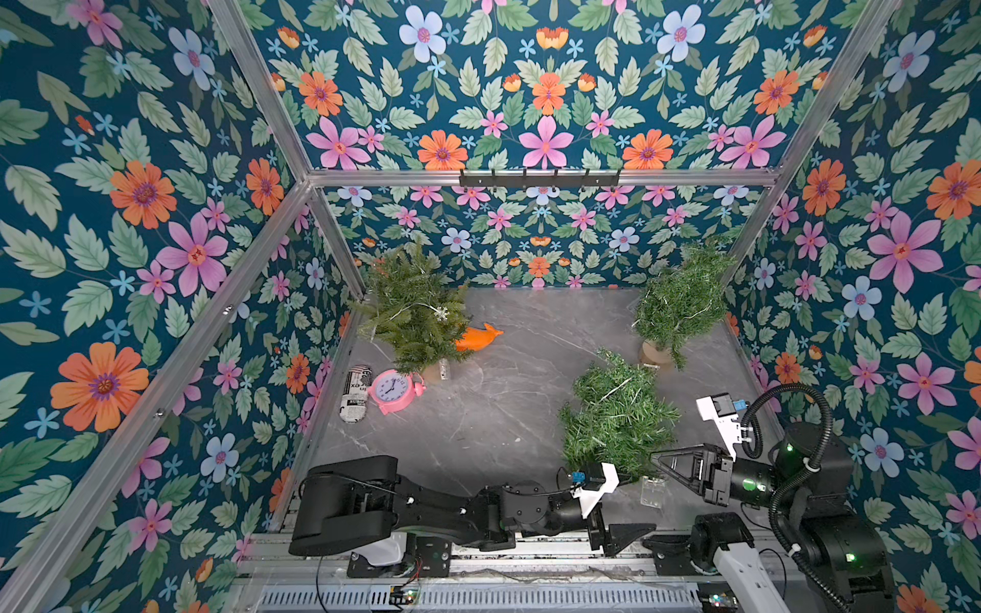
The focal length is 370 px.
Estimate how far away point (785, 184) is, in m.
0.95
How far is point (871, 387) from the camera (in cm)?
73.4
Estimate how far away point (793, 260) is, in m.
0.93
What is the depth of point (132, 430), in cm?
51.7
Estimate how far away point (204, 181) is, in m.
0.67
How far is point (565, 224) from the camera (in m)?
1.08
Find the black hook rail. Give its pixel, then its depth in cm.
(465, 181), 93.4 cm
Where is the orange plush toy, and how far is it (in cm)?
(474, 338), 106.0 cm
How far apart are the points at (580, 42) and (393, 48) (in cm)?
36.9
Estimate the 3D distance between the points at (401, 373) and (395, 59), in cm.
64.7
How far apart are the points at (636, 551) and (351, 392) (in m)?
0.75
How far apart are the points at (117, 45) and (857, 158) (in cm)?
127.4
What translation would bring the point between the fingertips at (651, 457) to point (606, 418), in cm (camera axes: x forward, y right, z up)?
5.6, -5.5, 4.4
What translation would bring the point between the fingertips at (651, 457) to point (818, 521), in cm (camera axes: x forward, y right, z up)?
-12.3, 15.2, -3.2
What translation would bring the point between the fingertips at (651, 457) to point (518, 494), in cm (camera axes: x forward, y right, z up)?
-2.6, -20.0, -4.3
